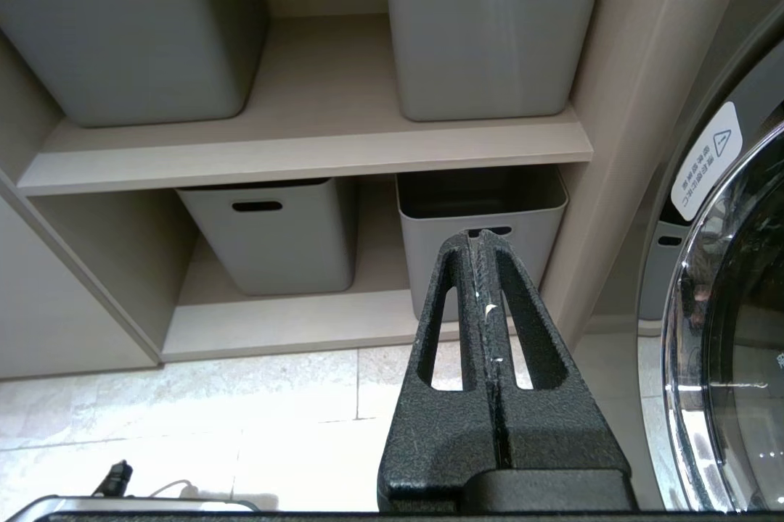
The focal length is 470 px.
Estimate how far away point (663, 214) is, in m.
0.411
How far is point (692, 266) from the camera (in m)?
0.390
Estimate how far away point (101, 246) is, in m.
0.700
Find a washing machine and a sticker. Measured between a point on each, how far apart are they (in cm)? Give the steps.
Washing machine: at (768, 301), depth: about 37.4 cm
Sticker: at (716, 149), depth: about 34.2 cm
Difference in the image plane: about 13.0 cm
Depth difference = 37.4 - 34.2 = 3.2 cm
Total distance = sqrt(difference in the image plane^2 + depth difference^2) = sqrt(13.0^2 + 3.2^2) = 13.4 cm
